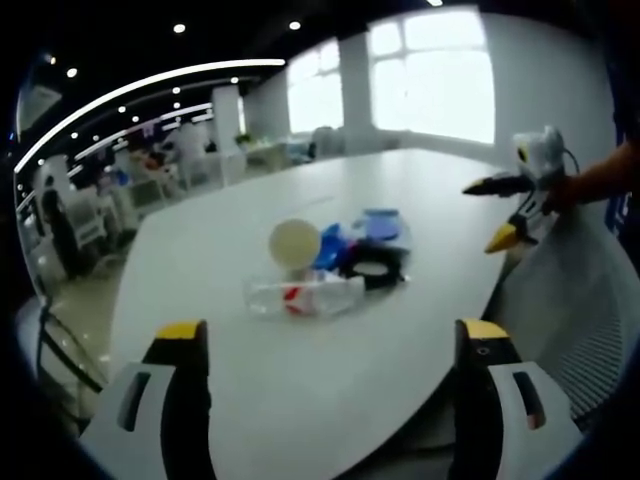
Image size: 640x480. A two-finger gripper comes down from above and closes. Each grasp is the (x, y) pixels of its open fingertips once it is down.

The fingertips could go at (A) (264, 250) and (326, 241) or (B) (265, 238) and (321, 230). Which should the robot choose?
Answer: A

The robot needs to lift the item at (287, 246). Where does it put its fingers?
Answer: [[264, 253], [326, 242]]

